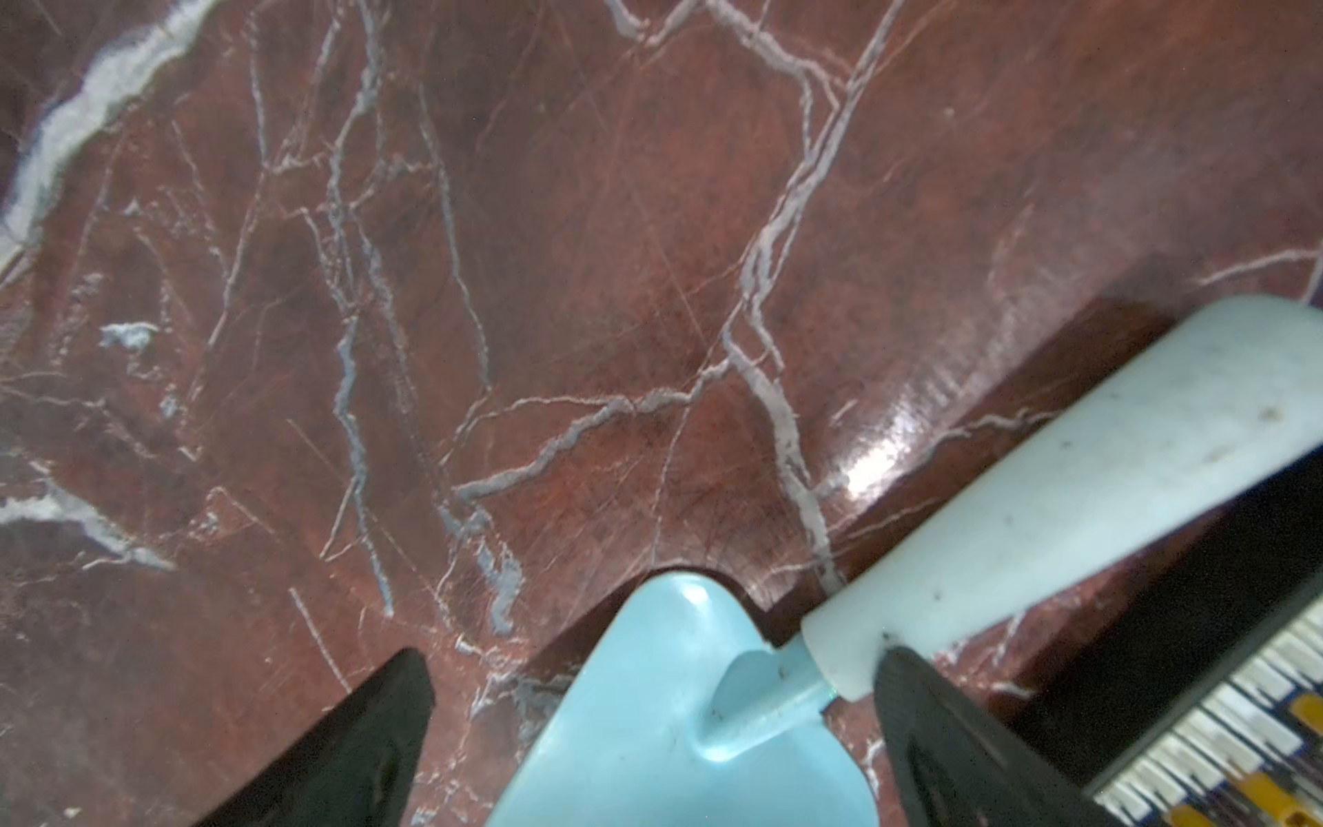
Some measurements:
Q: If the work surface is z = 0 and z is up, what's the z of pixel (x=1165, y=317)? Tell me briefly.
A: Its height is 0.000 m.
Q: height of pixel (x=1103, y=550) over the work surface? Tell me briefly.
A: Its height is 0.019 m.
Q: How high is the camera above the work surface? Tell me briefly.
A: It's 0.106 m up.
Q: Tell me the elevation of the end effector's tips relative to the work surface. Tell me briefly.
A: The drop is 0.023 m.
